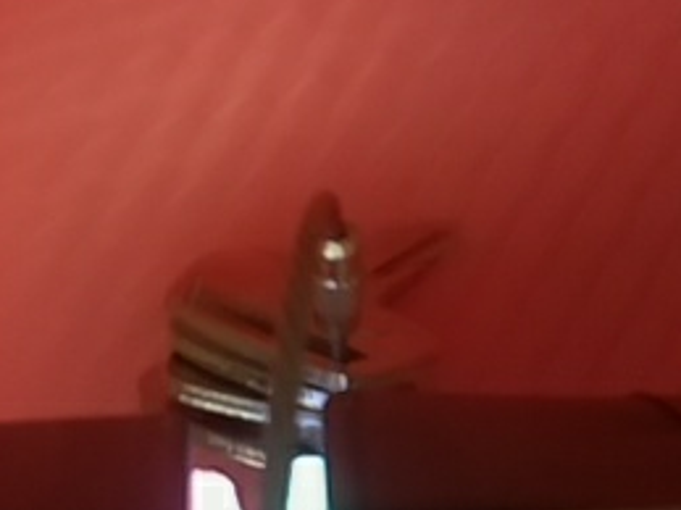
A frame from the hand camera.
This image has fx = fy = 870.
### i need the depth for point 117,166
Looking through the camera, point 117,166 is about 13.6 cm away.

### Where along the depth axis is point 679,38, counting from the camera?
The camera is separated from point 679,38 by 14.3 cm.

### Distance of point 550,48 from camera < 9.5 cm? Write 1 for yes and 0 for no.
0

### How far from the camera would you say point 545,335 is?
From where the picture was taken, point 545,335 is about 14.8 cm away.

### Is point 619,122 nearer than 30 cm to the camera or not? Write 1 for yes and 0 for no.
1

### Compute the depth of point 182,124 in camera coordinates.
The distance from the camera to point 182,124 is 13.6 cm.

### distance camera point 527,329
From the viewpoint of this photo, point 527,329 is 14.7 cm away.

